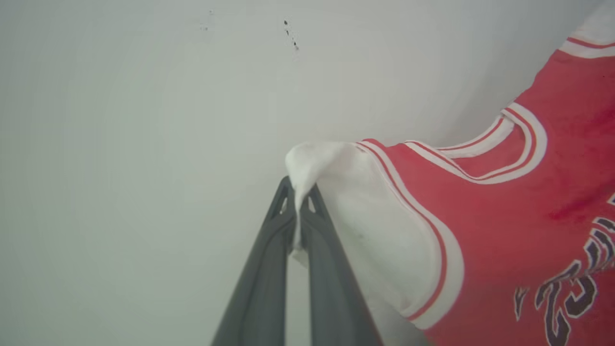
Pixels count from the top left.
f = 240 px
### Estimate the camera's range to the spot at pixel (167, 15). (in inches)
approx. 11.3 inches

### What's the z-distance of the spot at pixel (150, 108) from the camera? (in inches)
approx. 12.1 inches

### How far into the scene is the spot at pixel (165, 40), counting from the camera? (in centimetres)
approx. 29.5 centimetres

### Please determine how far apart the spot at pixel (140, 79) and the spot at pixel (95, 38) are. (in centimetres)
approx. 6.8 centimetres

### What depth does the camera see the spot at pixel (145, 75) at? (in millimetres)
approx. 298 millimetres

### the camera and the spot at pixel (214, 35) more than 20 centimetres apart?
yes

